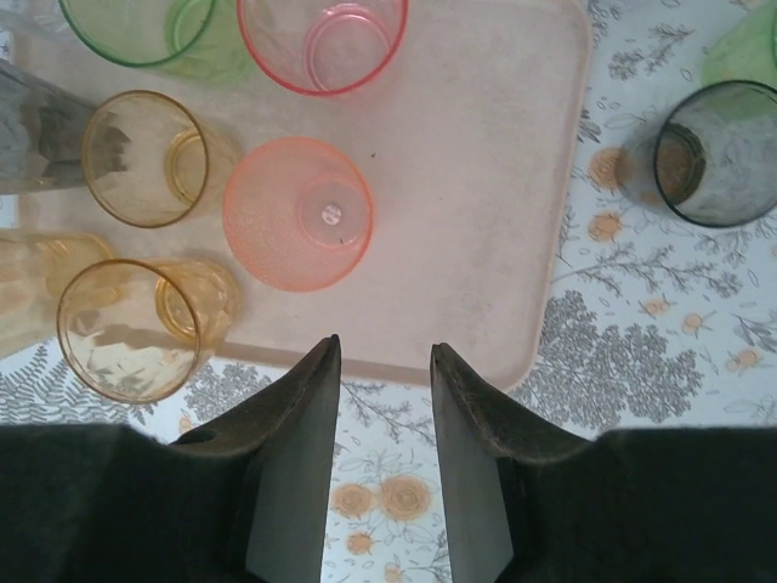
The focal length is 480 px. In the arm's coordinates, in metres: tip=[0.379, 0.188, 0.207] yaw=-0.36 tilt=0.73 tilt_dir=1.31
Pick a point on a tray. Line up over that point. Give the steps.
Tray: pixel (459, 140)
Where the gripper would land: (413, 277)
Offset right in the image ~ 0.030 m
Offset up in the image ~ 0.093 m
Image right, in the arm's axes = (cos(yaw), sin(yaw)) = (cos(-0.36), sin(-0.36)) = (0.936, -0.352)
Image up, in the arm's axes = (-sin(yaw), cos(yaw)) = (0.352, 0.936)
Move = offset right * image right + offset up * image up = 0.030 * (0.936, -0.352) + 0.093 * (0.352, 0.936) = (0.061, 0.076) m
Target = tip + move = (0.379, 0.188) + (0.061, 0.076) = (0.440, 0.264) m
Length of the move = sqrt(0.061**2 + 0.076**2) = 0.097 m
Lined up to begin with (within 0.02 m)? 0.097 >= 0.02, so no
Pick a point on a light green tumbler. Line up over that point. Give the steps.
Light green tumbler: pixel (746, 54)
Where the gripper would land: (413, 277)
Offset right in the image ~ 0.210 m
Offset up in the image ~ 0.144 m
Image right, in the arm's axes = (cos(yaw), sin(yaw)) = (cos(-0.36), sin(-0.36)) = (0.936, -0.352)
Image up, in the arm's axes = (-sin(yaw), cos(yaw)) = (0.352, 0.936)
Move = offset right * image right + offset up * image up = 0.210 * (0.936, -0.352) + 0.144 * (0.352, 0.936) = (0.247, 0.061) m
Target = tip + move = (0.379, 0.188) + (0.247, 0.061) = (0.626, 0.249) m
Length of the move = sqrt(0.247**2 + 0.061**2) = 0.254 m
Lined up to begin with (within 0.02 m)? 0.254 >= 0.02, so no
